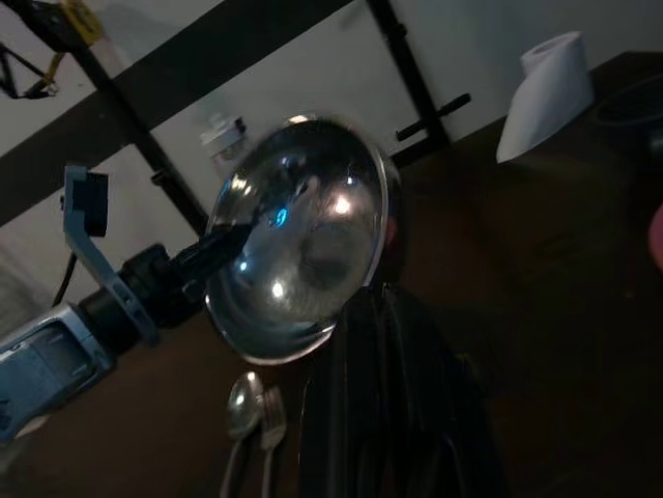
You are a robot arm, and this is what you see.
### Estimate the distance between the camera and the spot at pixel (473,388).
7cm

### Along the viewing direction, how far away is the spot at pixel (547,161)?
48cm

### Give me the depth of the spot at pixel (388,192).
23cm

### At what distance from the camera does the spot at pixel (413,335) appear?
8cm

### Which is the more distant of the spot at pixel (47,405) and the spot at pixel (402,313)?
the spot at pixel (47,405)

### The spot at pixel (267,175) — depth?
35cm

